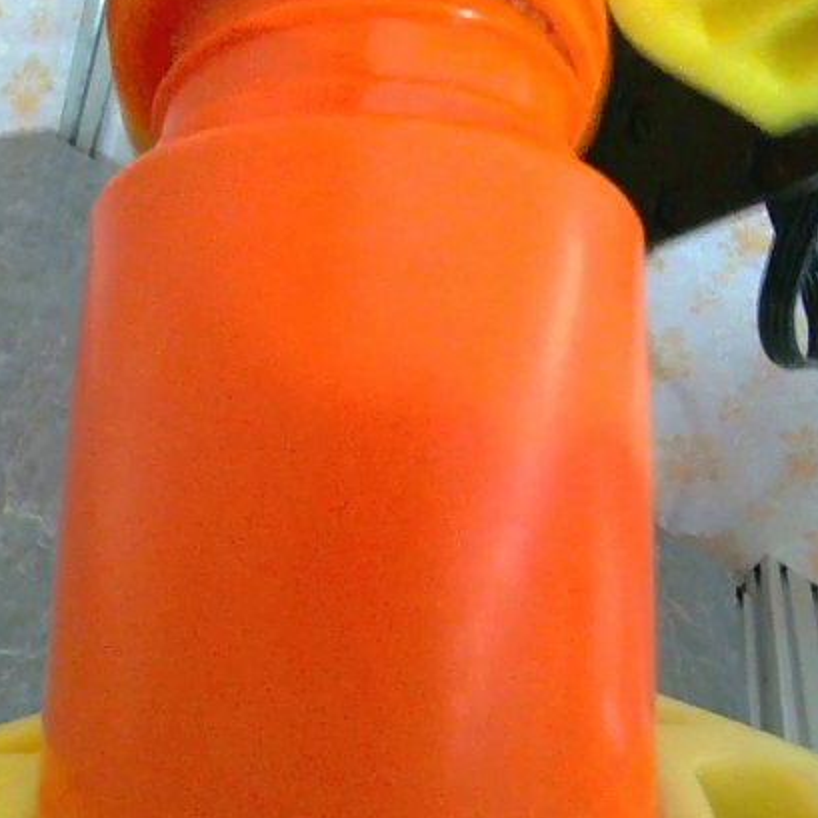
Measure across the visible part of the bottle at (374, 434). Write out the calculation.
Physical size ≈ 4.7 cm
Opposite edges: (73, 434), (651, 434)
Size in pixels = 651 − 73 = 578 px
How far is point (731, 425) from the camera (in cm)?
63.5
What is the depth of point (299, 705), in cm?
5.2
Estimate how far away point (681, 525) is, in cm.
68.8
